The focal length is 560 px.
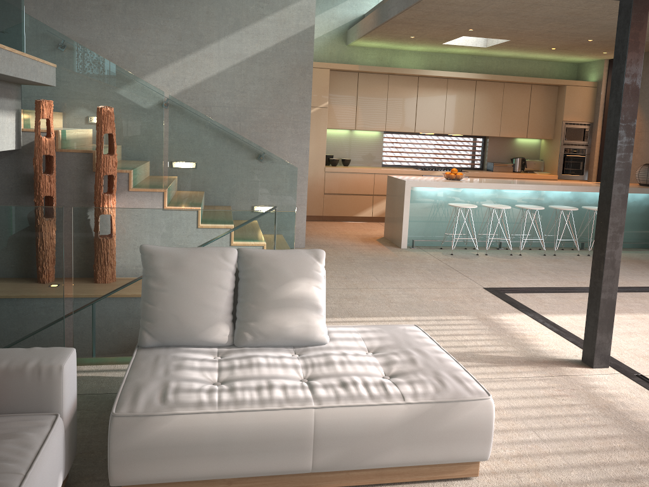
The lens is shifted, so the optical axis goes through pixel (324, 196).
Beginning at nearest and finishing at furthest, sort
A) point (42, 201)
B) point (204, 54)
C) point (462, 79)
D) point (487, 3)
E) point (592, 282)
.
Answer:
point (592, 282) → point (42, 201) → point (487, 3) → point (204, 54) → point (462, 79)

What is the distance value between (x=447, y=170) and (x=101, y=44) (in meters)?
5.93

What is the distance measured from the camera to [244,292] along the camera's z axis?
9.38ft

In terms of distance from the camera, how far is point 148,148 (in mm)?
5371

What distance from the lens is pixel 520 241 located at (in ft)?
25.3

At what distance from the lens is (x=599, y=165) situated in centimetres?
990

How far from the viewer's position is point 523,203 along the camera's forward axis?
25.6 feet

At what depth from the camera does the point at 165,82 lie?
6587 millimetres

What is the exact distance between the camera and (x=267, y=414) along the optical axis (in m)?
2.22

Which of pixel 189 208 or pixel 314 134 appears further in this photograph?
pixel 314 134

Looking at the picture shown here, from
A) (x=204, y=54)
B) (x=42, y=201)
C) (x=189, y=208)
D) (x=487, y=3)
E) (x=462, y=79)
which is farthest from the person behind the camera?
(x=462, y=79)

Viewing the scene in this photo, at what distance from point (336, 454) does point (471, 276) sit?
4.09 metres

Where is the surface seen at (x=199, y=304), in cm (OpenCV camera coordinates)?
(-62, 53, 276)

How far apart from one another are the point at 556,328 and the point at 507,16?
3.88 meters

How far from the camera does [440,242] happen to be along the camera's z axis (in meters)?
7.65

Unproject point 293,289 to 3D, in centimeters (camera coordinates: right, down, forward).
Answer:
(-16, 47, 286)

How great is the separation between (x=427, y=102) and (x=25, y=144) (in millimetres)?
6425

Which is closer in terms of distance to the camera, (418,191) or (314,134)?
(418,191)

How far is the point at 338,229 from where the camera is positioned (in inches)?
339

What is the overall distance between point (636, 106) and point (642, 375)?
5.75ft

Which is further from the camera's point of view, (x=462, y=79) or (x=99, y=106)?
(x=462, y=79)

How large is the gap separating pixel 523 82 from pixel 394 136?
239cm

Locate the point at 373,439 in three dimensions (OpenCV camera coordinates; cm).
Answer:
(20, 100, 231)
